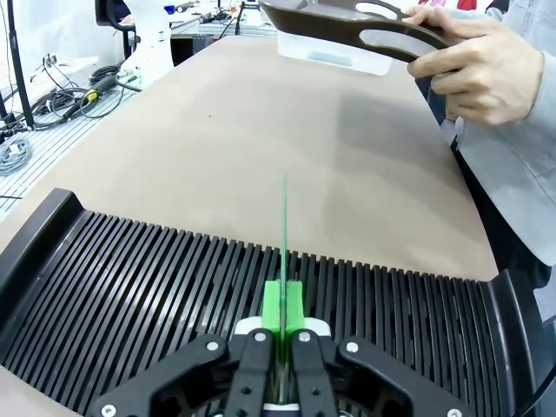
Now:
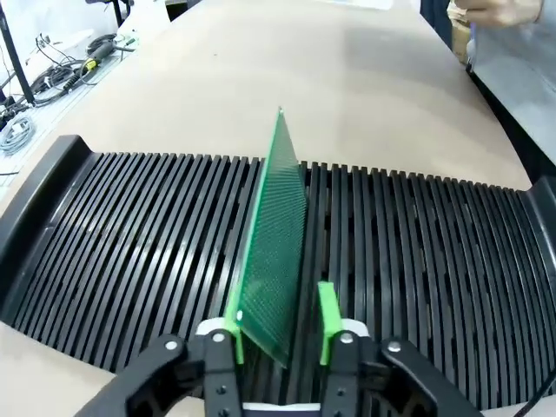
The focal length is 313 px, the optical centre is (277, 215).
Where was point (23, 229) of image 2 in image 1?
[17, 277]
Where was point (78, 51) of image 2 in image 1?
[82, 77]
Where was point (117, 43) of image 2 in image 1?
[120, 79]
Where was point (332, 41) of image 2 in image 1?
[325, 111]
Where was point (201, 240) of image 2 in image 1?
[180, 315]
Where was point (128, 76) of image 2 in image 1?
[126, 125]
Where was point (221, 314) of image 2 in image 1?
hidden
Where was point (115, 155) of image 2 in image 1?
[105, 216]
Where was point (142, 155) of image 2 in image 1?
[130, 221]
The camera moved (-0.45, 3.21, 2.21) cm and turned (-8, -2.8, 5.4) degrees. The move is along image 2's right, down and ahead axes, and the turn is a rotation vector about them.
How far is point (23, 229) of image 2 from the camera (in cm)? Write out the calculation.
In image 1: (17, 277)
Lens distortion: too large to triangulate
Estimated depth ≈ 18.7 cm
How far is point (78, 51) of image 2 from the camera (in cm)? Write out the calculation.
In image 1: (82, 77)
Lens distortion: too large to triangulate
Estimated depth ≈ 91.3 cm
